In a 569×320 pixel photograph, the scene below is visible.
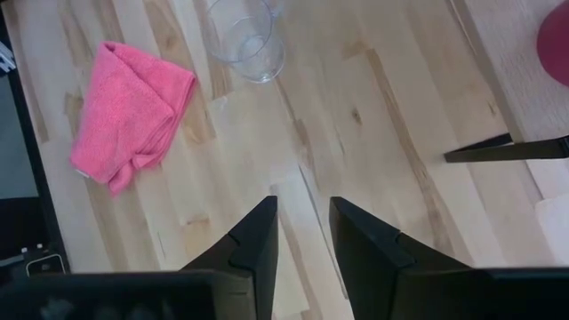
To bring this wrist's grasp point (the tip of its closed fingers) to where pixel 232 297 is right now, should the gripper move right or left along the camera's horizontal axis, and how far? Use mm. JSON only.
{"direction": "left", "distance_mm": 18}

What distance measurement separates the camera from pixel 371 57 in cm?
33.7

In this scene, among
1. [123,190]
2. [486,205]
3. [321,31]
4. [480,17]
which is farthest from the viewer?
[123,190]

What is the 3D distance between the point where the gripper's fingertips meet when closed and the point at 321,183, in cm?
23.8

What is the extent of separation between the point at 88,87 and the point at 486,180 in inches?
19.83

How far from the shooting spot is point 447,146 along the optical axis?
1.045 feet

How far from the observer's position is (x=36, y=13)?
43.6cm

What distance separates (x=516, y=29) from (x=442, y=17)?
0.577 feet

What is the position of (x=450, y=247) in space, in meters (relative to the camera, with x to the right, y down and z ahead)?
(0.182, 0.097, 0.315)

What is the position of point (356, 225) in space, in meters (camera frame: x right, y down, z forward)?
(0.020, 0.019, 0.081)

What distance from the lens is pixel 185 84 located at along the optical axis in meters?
0.372

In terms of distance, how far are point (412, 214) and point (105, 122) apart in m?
0.398

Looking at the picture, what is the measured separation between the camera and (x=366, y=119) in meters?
0.336

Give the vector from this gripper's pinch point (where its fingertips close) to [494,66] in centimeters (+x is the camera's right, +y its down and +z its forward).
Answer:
(12.1, -7.6, 6.9)

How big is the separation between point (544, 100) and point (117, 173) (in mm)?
432

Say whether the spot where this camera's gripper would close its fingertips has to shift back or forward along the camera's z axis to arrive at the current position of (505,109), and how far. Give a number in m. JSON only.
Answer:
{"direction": "forward", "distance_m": 0.071}

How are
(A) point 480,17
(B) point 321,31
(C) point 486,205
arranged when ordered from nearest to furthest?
(A) point 480,17 → (C) point 486,205 → (B) point 321,31

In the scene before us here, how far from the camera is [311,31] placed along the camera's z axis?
35.2 cm

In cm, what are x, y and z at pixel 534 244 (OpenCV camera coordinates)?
(26.2, 9.0, 29.9)

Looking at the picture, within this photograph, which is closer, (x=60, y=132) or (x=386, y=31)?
(x=386, y=31)

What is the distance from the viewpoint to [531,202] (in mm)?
301

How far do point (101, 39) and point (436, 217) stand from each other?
19.76 inches

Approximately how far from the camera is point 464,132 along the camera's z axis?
1.035 ft

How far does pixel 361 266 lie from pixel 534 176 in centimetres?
33.0

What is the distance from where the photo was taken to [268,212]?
8.8 cm

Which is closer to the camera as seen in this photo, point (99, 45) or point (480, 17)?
point (480, 17)

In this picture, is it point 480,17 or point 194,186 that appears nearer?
point 480,17
